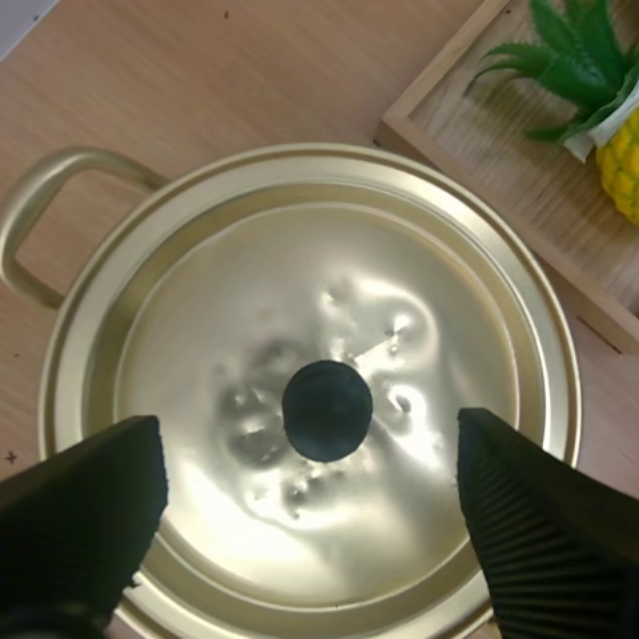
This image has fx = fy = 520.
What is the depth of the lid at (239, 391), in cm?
16.6
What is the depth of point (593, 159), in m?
0.249
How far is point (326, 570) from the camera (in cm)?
16.7
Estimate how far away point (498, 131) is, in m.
0.245
